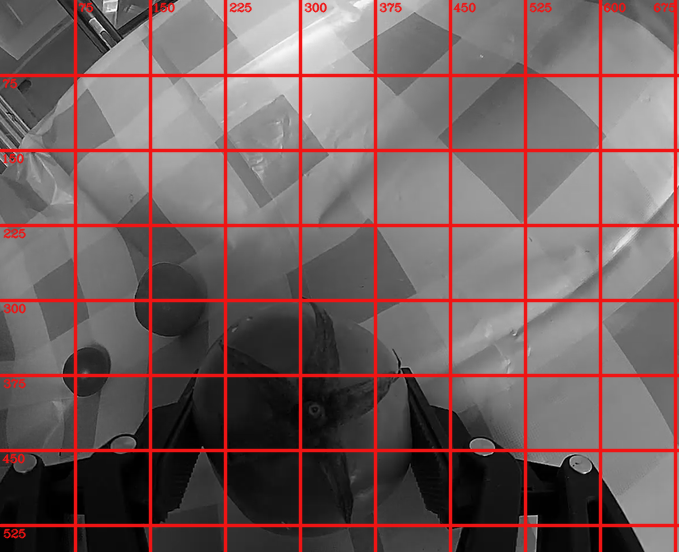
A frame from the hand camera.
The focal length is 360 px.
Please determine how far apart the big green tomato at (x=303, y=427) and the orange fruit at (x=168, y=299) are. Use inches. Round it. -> 5
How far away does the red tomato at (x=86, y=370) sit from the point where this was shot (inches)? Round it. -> 8
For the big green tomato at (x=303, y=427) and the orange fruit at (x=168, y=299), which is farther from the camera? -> orange fruit
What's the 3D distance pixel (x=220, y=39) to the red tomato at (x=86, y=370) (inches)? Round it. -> 10
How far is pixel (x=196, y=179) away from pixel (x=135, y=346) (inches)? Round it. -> 5
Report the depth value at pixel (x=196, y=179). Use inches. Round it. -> 8
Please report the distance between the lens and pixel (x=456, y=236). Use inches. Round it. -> 6
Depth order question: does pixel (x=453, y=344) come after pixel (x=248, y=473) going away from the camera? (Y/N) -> Y
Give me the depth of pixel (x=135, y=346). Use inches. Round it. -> 8
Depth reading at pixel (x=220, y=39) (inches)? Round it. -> 8
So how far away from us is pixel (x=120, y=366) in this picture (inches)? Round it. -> 8
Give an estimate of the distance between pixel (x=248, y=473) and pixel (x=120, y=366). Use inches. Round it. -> 8
